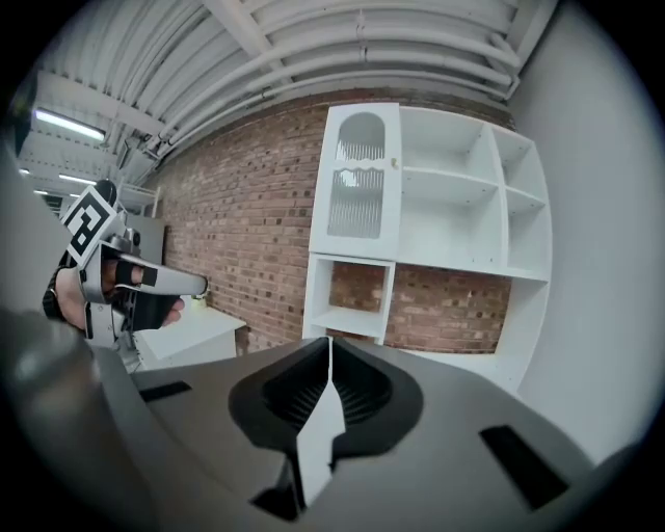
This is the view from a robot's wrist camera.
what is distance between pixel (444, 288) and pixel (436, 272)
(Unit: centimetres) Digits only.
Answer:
9.1
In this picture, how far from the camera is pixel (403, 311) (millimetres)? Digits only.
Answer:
747
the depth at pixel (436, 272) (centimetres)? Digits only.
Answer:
70.6
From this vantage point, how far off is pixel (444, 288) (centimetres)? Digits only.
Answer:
69.6
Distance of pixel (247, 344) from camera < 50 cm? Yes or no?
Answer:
No.
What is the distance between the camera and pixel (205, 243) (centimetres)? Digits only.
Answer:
113.9
